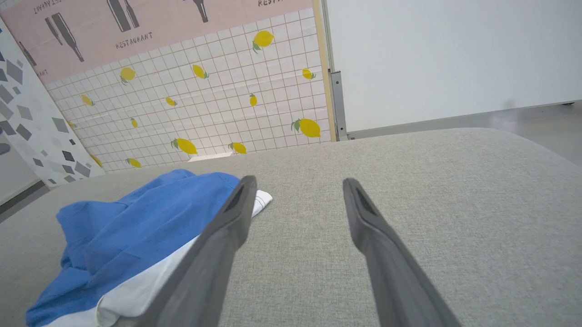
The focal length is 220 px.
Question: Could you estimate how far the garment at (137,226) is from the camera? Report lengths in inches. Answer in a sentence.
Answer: The distance from the camera to the garment at (137,226) is 8.5 inches.

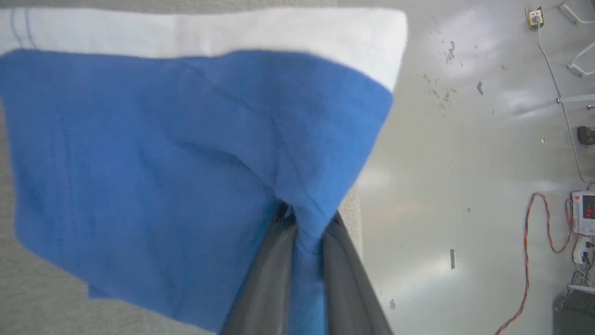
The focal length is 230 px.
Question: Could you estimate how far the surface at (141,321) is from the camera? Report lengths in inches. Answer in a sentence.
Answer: The distance from the camera to the surface at (141,321) is 5.0 inches.

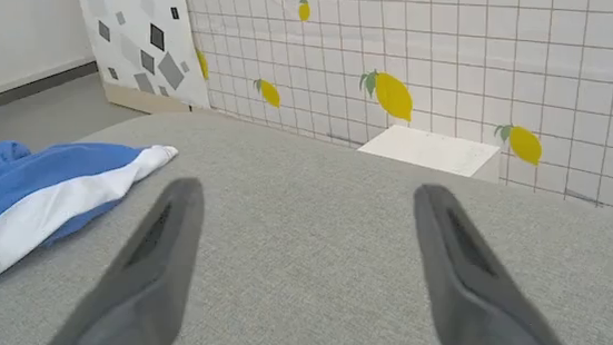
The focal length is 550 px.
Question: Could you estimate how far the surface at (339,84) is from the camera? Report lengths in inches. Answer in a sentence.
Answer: The distance from the camera to the surface at (339,84) is 44.5 inches.

